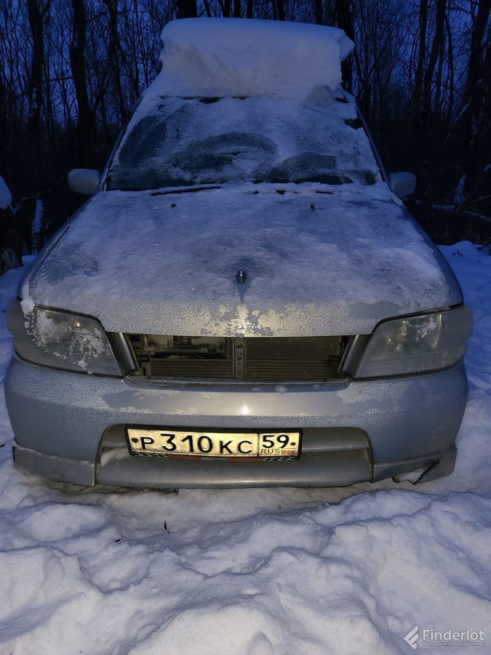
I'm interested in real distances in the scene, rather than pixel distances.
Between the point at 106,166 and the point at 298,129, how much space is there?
1039 mm

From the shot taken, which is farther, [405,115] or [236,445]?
[405,115]

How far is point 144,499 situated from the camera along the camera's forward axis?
1.64 meters

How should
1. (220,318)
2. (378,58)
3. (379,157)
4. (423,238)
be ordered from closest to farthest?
(220,318), (423,238), (379,157), (378,58)

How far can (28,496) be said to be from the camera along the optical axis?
5.41ft

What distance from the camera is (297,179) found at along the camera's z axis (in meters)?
2.19

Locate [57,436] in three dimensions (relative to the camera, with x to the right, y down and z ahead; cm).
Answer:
(-60, 34, 144)

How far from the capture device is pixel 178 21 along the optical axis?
107 inches

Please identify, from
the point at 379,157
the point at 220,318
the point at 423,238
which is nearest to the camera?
the point at 220,318

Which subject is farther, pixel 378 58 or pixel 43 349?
pixel 378 58

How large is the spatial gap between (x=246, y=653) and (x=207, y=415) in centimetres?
60

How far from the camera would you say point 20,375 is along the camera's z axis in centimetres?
147

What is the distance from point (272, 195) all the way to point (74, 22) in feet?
34.5

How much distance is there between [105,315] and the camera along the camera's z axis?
4.61ft

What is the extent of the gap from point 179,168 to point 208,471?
1509mm

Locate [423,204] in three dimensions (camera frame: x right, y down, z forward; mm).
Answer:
(3767, -2596, 9656)

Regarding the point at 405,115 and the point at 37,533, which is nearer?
the point at 37,533

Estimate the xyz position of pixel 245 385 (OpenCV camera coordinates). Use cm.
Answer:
(0, 18, 139)

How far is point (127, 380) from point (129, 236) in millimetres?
601

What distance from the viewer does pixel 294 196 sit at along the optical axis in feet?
6.63

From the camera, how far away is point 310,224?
1.77 meters

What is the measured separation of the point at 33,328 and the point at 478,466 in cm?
174

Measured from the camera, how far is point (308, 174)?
2221 mm
